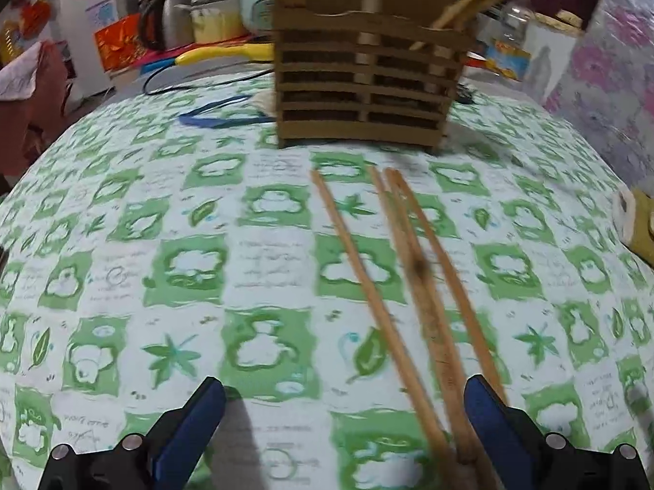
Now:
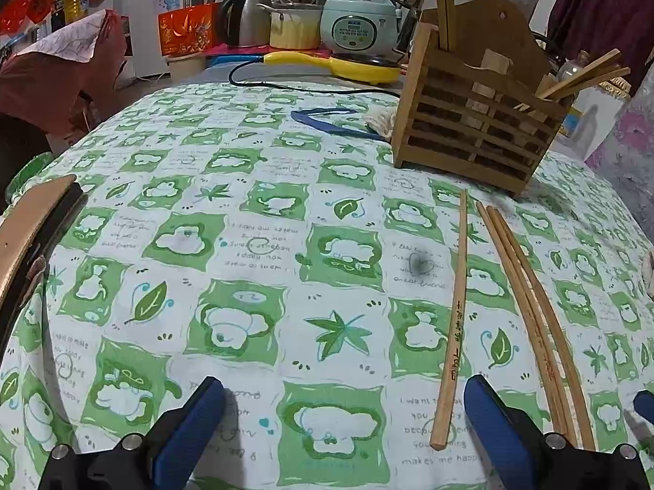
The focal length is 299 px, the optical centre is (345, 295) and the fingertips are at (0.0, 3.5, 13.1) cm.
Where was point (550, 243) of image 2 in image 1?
[475, 198]
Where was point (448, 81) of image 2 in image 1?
[312, 39]
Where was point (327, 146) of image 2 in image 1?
[202, 145]
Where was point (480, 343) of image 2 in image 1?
[338, 351]
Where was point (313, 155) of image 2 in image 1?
[187, 159]
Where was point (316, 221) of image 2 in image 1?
[167, 236]
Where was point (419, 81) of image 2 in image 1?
[276, 49]
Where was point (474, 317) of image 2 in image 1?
[334, 317]
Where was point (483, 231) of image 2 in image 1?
[373, 200]
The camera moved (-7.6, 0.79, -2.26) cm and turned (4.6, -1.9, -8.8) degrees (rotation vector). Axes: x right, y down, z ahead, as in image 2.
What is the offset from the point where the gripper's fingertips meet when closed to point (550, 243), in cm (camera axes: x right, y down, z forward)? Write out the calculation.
In image 1: (475, 198)
Lens distortion: too large to triangulate
Depth ≈ 22.4 cm
Right of the camera ≈ 18.8 cm
Down from the camera ≈ -4.8 cm
Offset = (right, down, depth) - fingertips = (18.8, -4.8, 22.4) - (0.0, 3.5, 13.1) = (18.8, -8.3, 9.3) cm
Between the fingers? no
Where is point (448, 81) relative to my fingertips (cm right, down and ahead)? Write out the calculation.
In image 1: (312, 39)
Lens distortion: too large to triangulate
Depth ≈ 18.1 cm
Right of the camera ≈ 8.2 cm
Down from the camera ≈ -17.0 cm
Offset = (right, down, depth) - fingertips = (8.2, -17.0, 18.1) - (0.0, 3.5, 13.1) = (8.2, -20.5, 5.0) cm
Between the fingers? no
